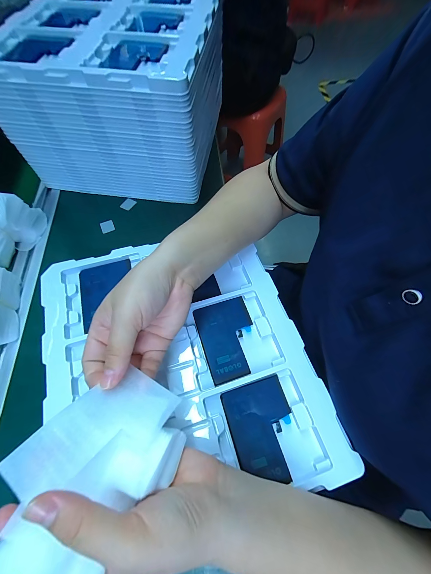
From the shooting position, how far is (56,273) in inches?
12.16

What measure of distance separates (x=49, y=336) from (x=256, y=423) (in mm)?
246

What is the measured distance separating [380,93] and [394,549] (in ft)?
1.181

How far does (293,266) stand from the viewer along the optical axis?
20.35 inches

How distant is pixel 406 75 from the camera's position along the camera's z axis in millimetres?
166

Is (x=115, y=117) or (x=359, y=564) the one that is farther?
(x=115, y=117)

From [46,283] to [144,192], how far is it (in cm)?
21.5

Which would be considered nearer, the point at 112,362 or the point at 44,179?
the point at 112,362

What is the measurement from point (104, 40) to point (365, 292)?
1.449 ft

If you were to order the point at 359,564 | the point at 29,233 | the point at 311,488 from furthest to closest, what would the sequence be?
1. the point at 29,233
2. the point at 311,488
3. the point at 359,564

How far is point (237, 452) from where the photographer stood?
0.756ft

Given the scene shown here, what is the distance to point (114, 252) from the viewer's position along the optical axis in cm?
32.3

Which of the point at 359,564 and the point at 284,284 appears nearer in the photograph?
the point at 359,564

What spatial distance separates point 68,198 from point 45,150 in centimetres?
8.4

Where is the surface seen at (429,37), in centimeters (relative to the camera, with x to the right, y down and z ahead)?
(13.8, -16.2, 15.5)

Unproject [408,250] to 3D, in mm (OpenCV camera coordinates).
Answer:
(141, -27, 174)

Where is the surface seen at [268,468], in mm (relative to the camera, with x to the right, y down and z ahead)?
(50, 172, 225)

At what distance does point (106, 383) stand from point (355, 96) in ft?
1.058

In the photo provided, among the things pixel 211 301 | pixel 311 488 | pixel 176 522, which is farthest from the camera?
pixel 211 301

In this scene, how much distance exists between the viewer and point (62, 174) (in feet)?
1.331

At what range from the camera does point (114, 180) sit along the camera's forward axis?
40.2 centimetres

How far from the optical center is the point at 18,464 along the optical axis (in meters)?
0.144

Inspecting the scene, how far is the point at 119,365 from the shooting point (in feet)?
0.614
